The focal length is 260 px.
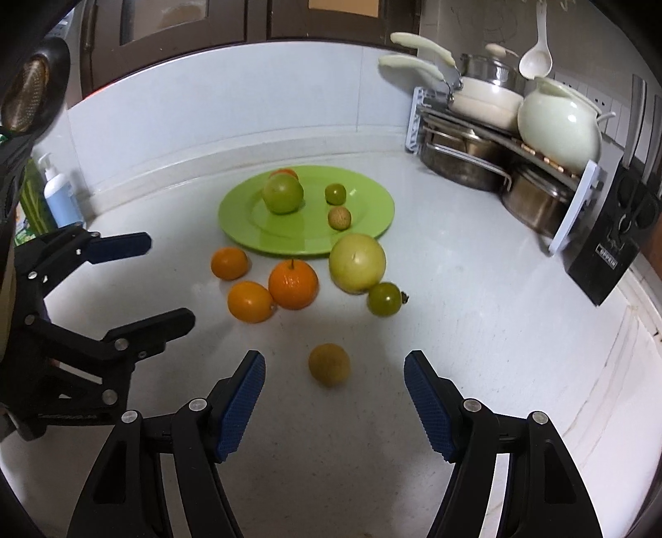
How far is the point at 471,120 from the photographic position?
1.104 feet

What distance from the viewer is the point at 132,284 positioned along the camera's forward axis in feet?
0.72

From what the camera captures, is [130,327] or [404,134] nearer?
[130,327]

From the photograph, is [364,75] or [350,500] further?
[364,75]

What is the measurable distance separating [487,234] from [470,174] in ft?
0.55

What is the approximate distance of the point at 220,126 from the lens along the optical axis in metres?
0.37

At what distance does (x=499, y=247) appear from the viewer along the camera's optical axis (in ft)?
0.96

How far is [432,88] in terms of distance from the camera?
435 millimetres

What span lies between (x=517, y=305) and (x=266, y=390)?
25.8 cm

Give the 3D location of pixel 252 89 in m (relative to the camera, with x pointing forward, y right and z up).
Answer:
(0.339, -0.148, 0.348)

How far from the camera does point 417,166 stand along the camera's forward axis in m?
0.47

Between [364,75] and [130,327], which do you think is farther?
[364,75]

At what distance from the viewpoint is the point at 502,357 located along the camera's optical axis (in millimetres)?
182

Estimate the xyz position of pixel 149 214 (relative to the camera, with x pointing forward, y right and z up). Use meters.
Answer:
(0.320, -0.302, 0.114)

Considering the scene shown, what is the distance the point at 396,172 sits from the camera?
43.5cm

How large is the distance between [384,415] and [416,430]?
0.03 m

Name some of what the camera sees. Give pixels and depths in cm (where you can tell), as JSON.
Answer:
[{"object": "white counter", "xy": [475, 289], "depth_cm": 23.6}, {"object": "soap bottle", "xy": [59, 190]}]

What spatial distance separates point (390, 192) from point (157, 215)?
368 mm
